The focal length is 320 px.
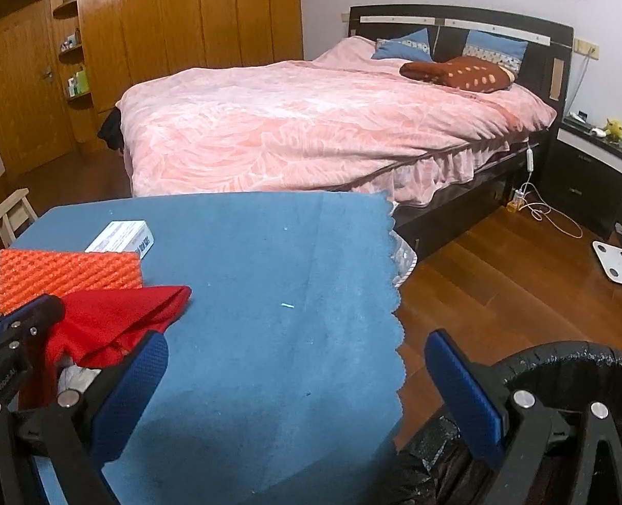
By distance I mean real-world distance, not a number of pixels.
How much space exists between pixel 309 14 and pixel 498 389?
143.18 inches

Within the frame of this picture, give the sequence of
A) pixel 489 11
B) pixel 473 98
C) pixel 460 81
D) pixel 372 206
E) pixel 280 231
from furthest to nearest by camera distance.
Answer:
pixel 489 11 > pixel 460 81 > pixel 473 98 > pixel 372 206 > pixel 280 231

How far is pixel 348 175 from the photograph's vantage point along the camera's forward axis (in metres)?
0.65

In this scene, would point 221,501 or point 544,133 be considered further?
point 544,133

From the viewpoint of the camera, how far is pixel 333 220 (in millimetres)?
363

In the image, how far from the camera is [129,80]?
2193 millimetres

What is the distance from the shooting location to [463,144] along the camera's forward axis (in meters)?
0.86

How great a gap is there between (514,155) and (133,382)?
4.916 ft

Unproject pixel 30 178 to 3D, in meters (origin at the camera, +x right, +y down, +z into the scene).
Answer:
(-2.811, -0.741, 2.153)

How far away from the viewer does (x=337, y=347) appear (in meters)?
0.23

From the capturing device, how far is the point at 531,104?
117.4cm

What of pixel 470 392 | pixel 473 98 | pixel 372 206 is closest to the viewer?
pixel 470 392

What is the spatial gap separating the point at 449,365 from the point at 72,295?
247 millimetres

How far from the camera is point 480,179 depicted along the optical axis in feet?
3.32

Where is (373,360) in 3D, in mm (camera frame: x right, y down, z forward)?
(47, 80, 222)

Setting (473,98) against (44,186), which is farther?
(44,186)

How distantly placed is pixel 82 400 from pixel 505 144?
1370mm

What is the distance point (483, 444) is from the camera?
64 millimetres

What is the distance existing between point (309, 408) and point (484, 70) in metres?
1.66

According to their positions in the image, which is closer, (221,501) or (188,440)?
(221,501)

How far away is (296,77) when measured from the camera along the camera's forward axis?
1.27 meters

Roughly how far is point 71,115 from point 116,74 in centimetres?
64.1

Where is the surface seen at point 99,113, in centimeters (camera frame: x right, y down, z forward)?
(-191.9, -126.7, 219.4)
